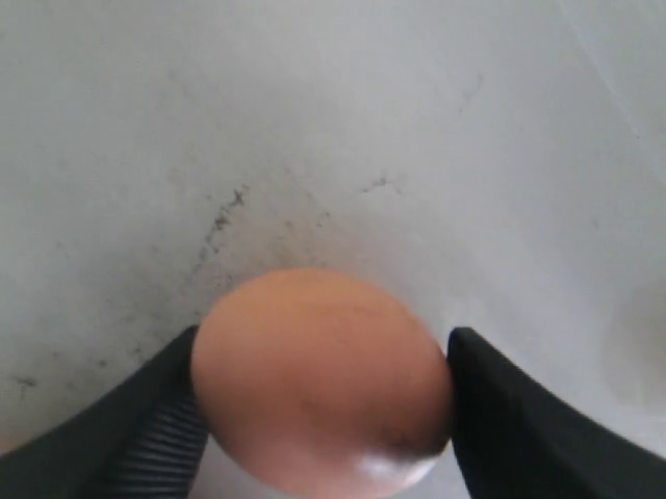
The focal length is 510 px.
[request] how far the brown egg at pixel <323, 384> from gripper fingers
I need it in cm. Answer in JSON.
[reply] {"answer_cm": 3.1}
